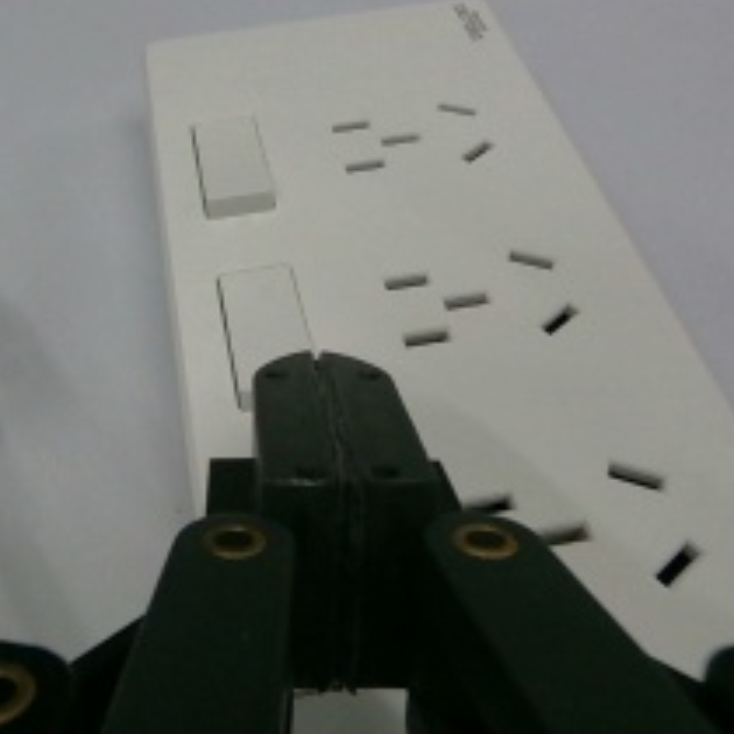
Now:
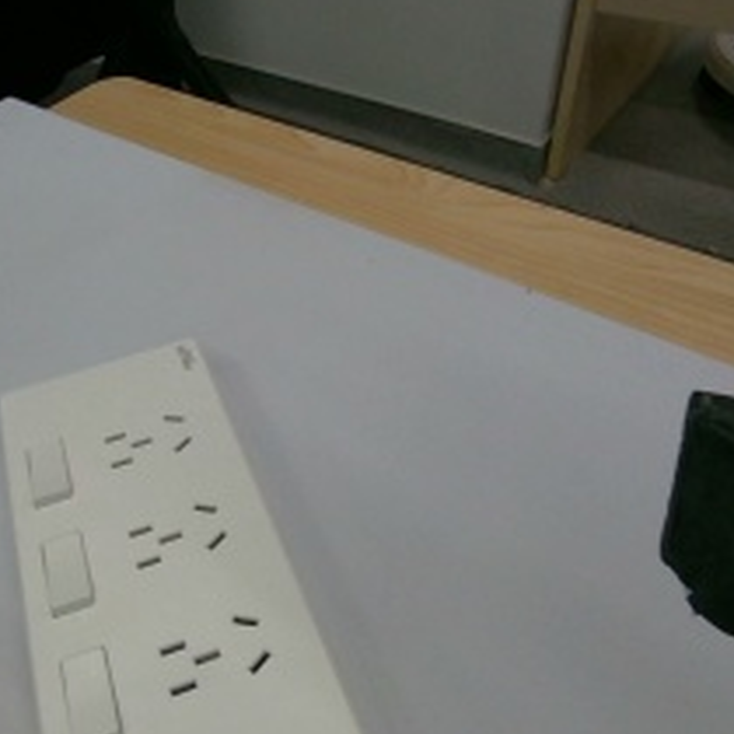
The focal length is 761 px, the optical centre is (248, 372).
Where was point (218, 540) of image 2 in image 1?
[562, 317]
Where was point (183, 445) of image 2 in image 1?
[478, 153]
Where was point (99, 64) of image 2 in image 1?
out of view
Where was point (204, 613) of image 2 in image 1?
[547, 446]
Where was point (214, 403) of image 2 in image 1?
[531, 96]
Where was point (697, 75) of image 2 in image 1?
out of view
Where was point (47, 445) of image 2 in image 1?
[229, 122]
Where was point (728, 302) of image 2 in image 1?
out of view
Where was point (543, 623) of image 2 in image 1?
out of view
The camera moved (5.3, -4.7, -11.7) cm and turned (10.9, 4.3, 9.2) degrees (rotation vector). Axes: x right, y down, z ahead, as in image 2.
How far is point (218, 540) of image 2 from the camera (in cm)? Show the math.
Same point in image 1: (562, 317)
Lens distortion: small
Without the rotation = (562, 317) rotated by (-10.9, -4.3, -9.2) degrees = (496, 417)
Disparity in x = 496 - 218 = 278 px
Pixels from centre = 496 - 248 = 248 px
Depth = (focal length * move right - pixels from centre * move ahead) / disparity = (761 * 5.3 - 248 * (-11.7)) / 278 = (4033.3 - (-2901.6)) / 278 = 6934.9 / 278 = 24.9 cm
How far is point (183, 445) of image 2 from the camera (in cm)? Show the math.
Same point in image 1: (478, 153)
Lens distortion: small
Without the rotation = (478, 153) rotated by (-10.9, -4.3, -9.2) degrees = (385, 278)
Disparity in x = 385 - 183 = 202 px
Pixels from centre = 385 - 248 = 137 px
Depth = (focal length * move right - pixels from centre * move ahead) / disparity = (761 * 5.3 - 137 * (-11.7)) / 202 = (4033.3 - (-1602.9)) / 202 = 5636.2 / 202 = 27.9 cm
